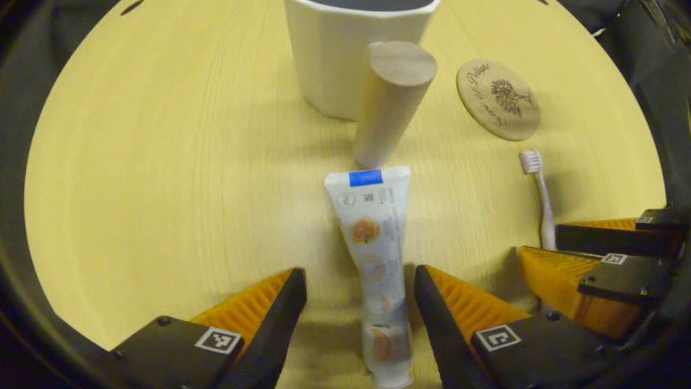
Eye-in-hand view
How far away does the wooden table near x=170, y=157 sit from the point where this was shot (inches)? 7.0 in, roughly.
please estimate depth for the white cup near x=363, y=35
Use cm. 9.3 cm, roughly.
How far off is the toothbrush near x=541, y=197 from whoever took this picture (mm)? 181 mm or so.
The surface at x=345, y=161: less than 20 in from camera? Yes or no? Yes
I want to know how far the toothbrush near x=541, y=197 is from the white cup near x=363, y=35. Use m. It's about 0.213 m.
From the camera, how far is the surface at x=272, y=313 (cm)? About 10.6 cm.
